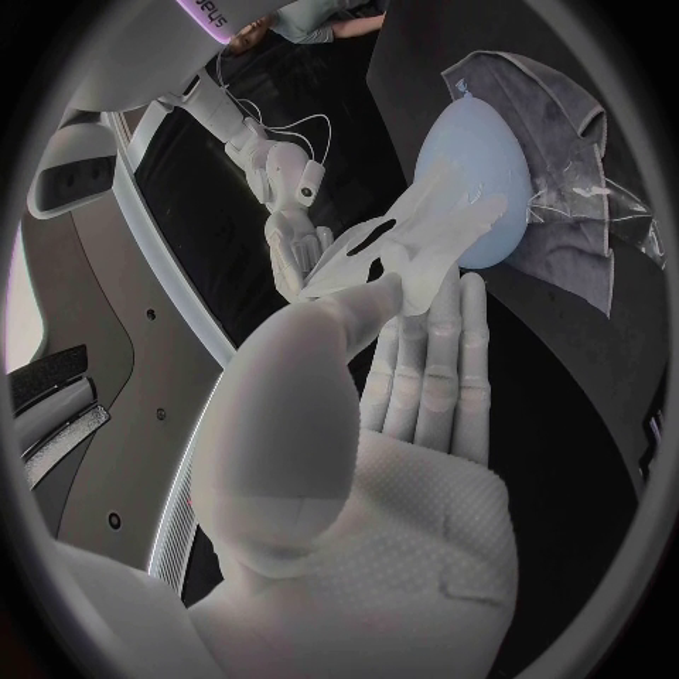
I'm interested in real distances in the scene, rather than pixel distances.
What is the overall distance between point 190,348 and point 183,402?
13.10 inches

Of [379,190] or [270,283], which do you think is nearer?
[379,190]

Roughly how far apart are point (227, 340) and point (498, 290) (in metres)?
1.79

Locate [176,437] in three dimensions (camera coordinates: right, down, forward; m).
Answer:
(-1.038, 0.487, 0.883)

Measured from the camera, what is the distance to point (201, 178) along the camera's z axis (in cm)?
93.6

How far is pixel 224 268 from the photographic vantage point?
1248mm

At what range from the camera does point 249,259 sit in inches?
47.55

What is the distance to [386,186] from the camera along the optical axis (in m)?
0.91

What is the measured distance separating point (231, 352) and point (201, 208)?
95.9cm

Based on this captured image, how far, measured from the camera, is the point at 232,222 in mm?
1087

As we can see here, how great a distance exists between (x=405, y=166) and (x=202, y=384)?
1.57m

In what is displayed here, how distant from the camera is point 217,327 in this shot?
1445 mm

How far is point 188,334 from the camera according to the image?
1188 millimetres

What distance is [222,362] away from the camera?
1.40m

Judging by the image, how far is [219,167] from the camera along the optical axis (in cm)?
90.7

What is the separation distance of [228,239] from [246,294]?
355mm

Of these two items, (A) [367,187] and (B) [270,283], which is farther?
(B) [270,283]

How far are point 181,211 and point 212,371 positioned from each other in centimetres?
103.7

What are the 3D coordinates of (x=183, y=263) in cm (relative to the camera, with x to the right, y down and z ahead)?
(-132.9, -51.5, 124.4)

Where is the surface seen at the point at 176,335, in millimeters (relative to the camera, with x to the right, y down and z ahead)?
(-1191, -27, 1084)

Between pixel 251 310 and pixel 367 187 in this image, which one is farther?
pixel 251 310
